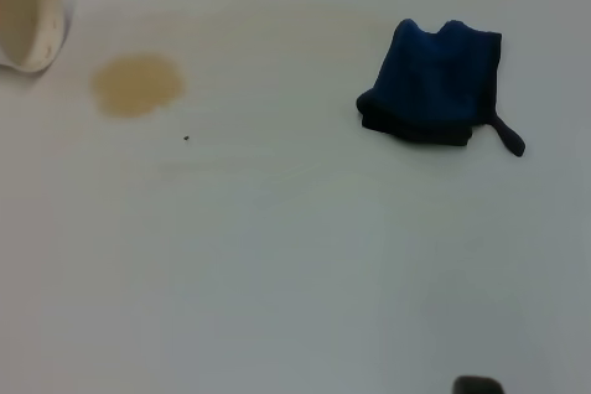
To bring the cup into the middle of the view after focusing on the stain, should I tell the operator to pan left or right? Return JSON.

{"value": "left"}

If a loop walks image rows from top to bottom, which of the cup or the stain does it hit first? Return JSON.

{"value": "the cup"}

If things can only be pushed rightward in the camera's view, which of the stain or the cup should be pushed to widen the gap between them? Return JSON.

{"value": "the stain"}

